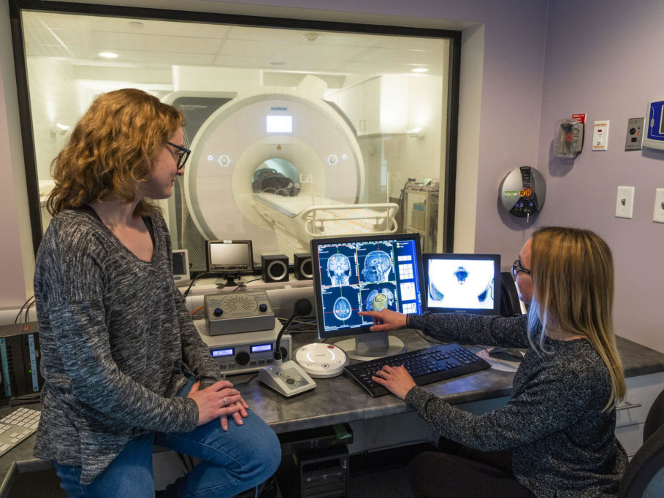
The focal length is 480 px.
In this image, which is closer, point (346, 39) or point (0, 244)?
point (0, 244)

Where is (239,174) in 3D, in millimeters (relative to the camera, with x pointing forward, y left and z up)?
(2140, 418, 337)

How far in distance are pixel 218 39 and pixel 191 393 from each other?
1.49 metres

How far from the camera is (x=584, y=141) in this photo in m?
1.99

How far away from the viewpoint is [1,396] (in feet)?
4.68

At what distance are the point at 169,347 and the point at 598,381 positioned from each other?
1011 millimetres

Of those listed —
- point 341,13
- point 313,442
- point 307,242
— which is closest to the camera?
point 313,442

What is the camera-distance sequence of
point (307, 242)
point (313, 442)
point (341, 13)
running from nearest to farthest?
1. point (313, 442)
2. point (341, 13)
3. point (307, 242)

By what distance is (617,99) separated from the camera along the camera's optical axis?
6.02ft

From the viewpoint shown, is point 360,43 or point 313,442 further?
point 360,43

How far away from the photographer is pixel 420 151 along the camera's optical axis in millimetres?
2345

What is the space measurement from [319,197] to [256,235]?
0.35m

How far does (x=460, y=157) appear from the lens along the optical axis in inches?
90.9

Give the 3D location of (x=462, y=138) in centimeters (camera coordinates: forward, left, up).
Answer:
(229, -62, 53)

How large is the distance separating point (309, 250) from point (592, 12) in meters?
1.53

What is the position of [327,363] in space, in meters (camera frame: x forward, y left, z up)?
(1.57, 0.02, -0.38)

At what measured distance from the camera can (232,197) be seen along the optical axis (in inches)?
84.7

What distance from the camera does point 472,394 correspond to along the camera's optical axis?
144cm

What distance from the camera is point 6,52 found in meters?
1.67

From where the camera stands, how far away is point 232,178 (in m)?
2.13

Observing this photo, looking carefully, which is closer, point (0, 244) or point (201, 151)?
point (0, 244)

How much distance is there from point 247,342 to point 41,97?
127cm

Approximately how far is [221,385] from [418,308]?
2.71 ft
